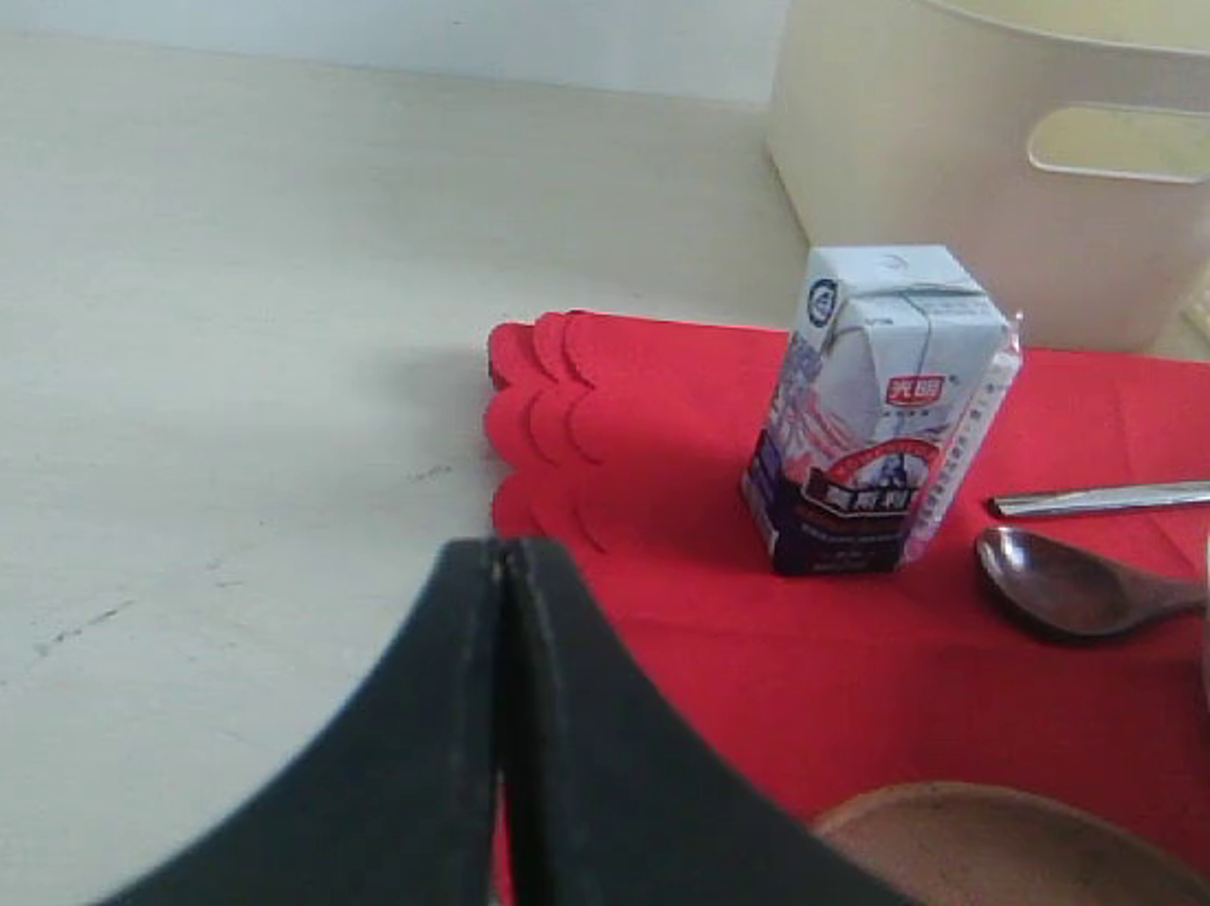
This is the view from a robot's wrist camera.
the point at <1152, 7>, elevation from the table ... 107 millimeters
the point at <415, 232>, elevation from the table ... 0 millimeters
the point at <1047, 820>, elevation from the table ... 17 millimeters
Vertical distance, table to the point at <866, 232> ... 38 millimeters
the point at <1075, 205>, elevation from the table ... 83 millimeters
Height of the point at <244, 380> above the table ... 0 millimeters
